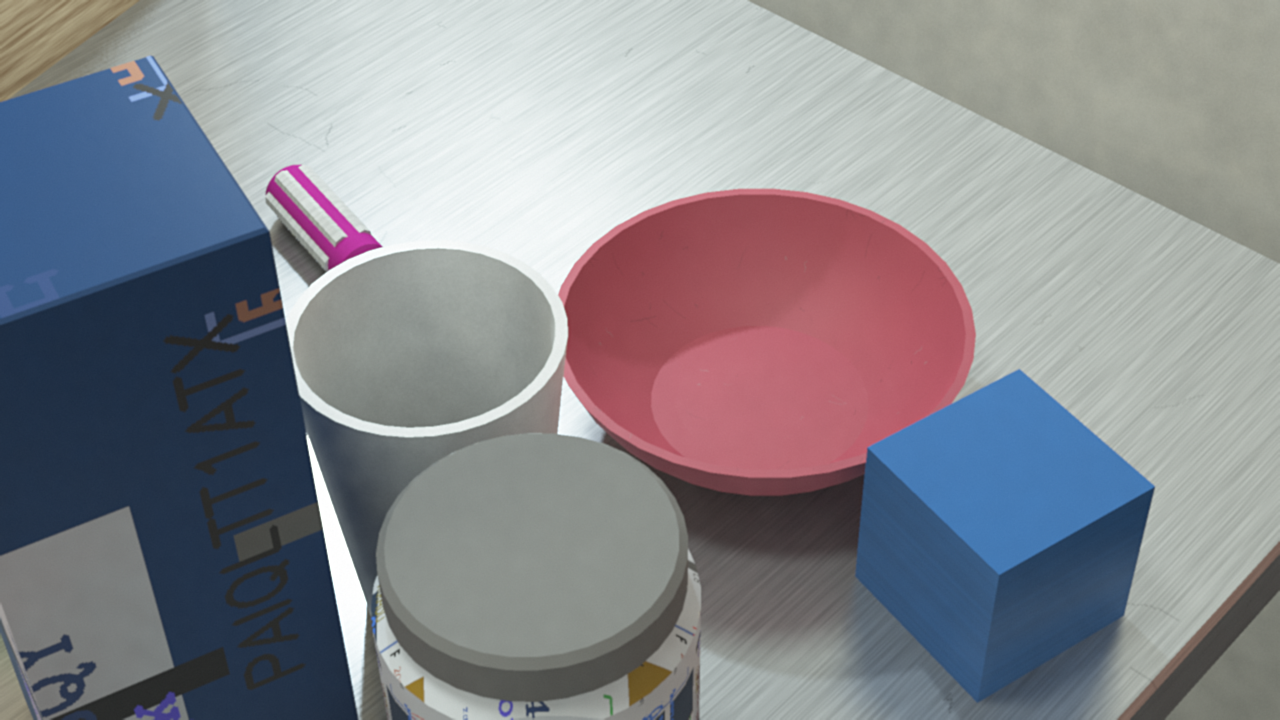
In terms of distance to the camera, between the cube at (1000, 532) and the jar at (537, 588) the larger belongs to the cube.
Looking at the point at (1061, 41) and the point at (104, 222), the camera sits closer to the point at (104, 222).
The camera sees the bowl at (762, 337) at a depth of 0.649 m.
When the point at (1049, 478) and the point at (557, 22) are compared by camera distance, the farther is the point at (557, 22).
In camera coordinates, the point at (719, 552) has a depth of 0.590 m.
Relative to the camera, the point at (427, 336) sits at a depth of 0.553 m.
